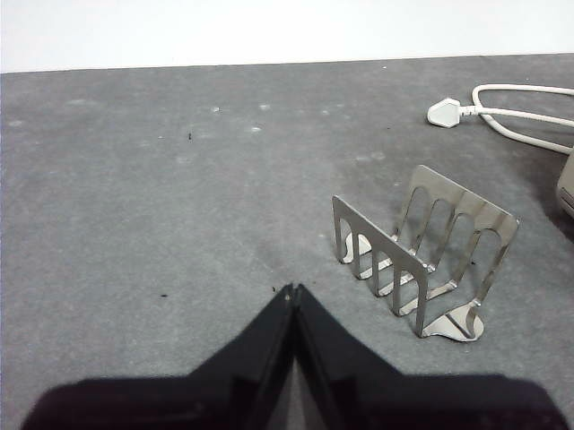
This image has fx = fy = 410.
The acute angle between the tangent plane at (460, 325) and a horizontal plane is 2 deg.
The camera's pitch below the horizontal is 36 deg.
